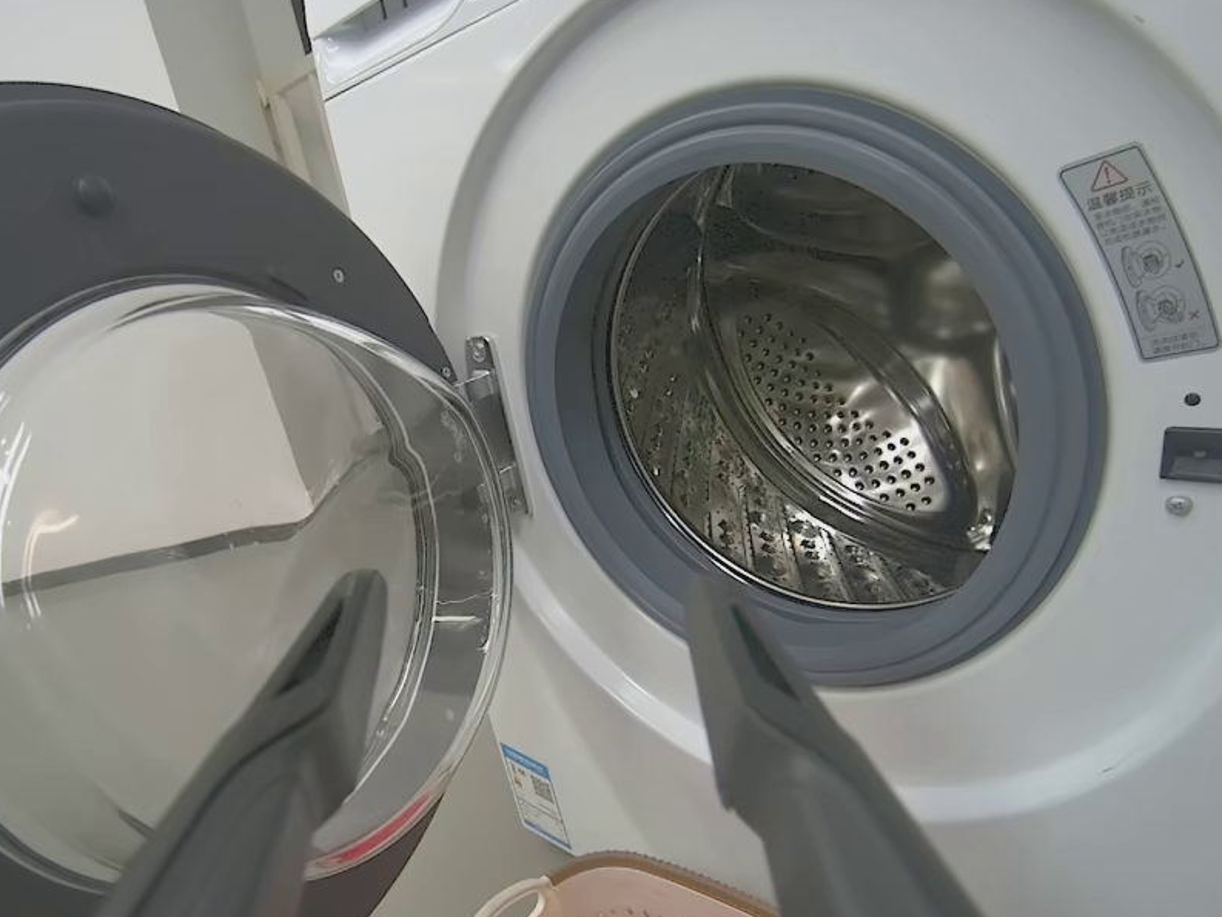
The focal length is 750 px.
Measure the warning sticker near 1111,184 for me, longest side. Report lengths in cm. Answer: Maybe 8.0 cm.
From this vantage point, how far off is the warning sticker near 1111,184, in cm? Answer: About 26.8 cm from the camera.
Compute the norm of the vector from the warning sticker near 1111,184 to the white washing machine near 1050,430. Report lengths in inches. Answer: Around 3.8 in, point to point.
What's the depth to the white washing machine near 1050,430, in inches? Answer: 12.2 in from the camera.
